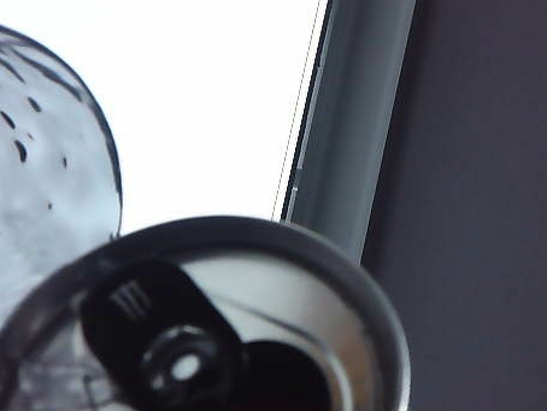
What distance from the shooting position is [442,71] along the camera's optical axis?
532mm

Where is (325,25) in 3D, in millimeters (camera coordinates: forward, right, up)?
(477, 46, 158)

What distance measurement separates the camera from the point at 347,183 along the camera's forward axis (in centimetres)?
53.5

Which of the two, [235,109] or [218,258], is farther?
[235,109]

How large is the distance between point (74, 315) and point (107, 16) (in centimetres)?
20.4

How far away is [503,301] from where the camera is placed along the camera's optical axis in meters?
0.487

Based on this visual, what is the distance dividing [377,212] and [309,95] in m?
0.146

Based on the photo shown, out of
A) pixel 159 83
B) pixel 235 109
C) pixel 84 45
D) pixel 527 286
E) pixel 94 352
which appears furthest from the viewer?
pixel 527 286

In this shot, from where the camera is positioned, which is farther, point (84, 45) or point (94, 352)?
point (84, 45)

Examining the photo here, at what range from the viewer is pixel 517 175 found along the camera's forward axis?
492mm

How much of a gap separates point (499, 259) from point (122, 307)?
1.573ft

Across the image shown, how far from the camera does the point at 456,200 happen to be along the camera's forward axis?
1.686ft

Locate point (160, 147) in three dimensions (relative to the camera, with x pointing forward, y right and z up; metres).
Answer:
(0.293, -0.060, 0.031)

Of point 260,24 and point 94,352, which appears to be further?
point 260,24

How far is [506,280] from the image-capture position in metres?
0.488

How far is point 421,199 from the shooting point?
20.83 inches

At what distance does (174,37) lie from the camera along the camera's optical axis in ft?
0.937

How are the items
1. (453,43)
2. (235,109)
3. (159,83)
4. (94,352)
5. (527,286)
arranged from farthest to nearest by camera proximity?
(453,43)
(527,286)
(235,109)
(159,83)
(94,352)

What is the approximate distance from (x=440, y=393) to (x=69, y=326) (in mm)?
494

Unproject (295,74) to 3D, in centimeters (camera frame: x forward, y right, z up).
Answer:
(43.9, 1.8, 10.6)

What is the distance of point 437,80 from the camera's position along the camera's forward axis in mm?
533

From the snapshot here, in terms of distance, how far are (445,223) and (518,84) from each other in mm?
143

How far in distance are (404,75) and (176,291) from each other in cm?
52.0
